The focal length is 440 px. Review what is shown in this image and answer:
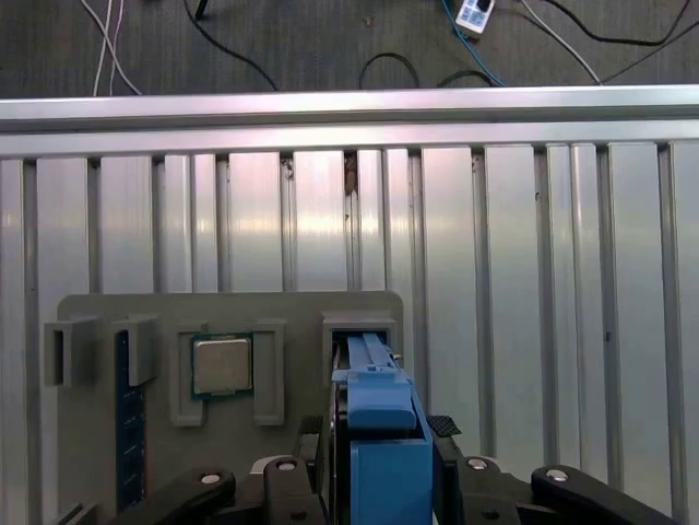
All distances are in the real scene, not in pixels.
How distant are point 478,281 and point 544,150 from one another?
95 millimetres

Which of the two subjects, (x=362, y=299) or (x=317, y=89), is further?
(x=317, y=89)

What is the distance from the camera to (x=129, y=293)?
26.6 cm

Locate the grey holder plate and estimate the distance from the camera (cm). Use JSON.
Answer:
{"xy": [296, 316], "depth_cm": 25.7}

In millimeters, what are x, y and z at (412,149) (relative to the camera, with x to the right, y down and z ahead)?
(41, -74, 273)

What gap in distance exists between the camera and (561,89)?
0.27m

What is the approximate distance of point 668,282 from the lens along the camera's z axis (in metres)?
0.27

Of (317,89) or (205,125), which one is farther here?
(317,89)

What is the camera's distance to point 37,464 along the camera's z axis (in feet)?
0.86

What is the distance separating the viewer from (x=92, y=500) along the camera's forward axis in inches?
10.01

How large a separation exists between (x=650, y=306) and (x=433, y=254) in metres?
0.14

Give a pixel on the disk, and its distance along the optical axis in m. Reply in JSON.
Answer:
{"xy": [377, 384], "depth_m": 0.116}

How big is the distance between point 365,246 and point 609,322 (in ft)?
0.53

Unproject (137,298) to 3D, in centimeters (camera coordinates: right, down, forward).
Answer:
(-12.5, 1.8, 25.8)

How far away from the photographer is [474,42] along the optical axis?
113.0 cm

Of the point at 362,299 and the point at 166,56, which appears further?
the point at 166,56

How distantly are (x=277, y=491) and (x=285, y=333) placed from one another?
6.32 inches

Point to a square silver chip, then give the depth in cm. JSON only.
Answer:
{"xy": [222, 365], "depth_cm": 24.7}

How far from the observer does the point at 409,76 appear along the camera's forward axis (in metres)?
1.12

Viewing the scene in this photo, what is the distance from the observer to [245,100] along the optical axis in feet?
0.88
